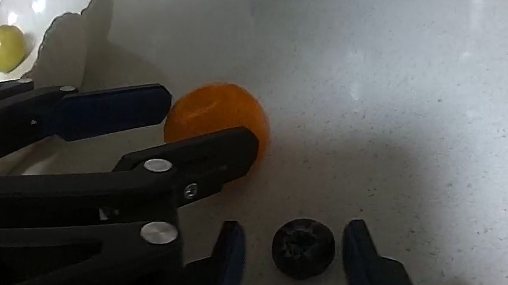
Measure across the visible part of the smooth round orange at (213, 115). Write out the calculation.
Actual size ≈ 4.2 cm
Edges: (172, 107), (269, 127)
Size in pixels = √((269 - 172)² + (127 - 107)²) = 99 px
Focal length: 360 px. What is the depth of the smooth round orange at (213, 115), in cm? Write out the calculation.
Distance = focal length × actual size / size in pixels = 360 × 4.2 / 99 = 15.3 cm
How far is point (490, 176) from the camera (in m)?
0.135
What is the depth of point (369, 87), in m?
0.181
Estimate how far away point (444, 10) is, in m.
0.218
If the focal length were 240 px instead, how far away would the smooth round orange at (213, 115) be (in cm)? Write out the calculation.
Distance = focal length × actual size / size in pixels = 240 × 4.2 / 99 = 10.2 cm
